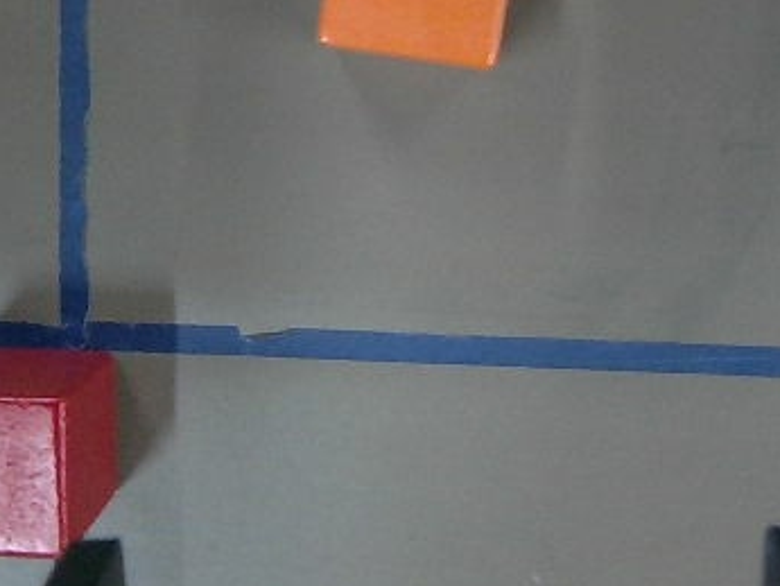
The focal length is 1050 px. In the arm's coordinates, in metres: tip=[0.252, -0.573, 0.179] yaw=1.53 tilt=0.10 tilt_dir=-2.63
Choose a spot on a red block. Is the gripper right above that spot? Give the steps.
Red block: at (10, 428)
Where the gripper would land: (427, 341)
Gap right in the image ≈ -0.120 m
Gap up in the image ≈ -0.014 m
Image right, in the arm's axes = (cos(yaw), sin(yaw)) = (cos(1.53), sin(1.53)) = (0.041, 0.999)
Image up, in the arm's axes = (-sin(yaw), cos(yaw)) = (-0.999, 0.041)
Move = gap right * image right + gap up * image up = -0.120 * (0.041, 0.999) + (-0.014) * (-0.999, 0.041) = (0.009, -0.120) m
Goal = tip + move = (0.252, -0.573) + (0.009, -0.120) = (0.261, -0.693) m
Distance to move = sqrt(0.009^2 + (-0.120)^2) = 0.120 m
Lined up (within 0.02 m)? 0.120 >= 0.02, so no
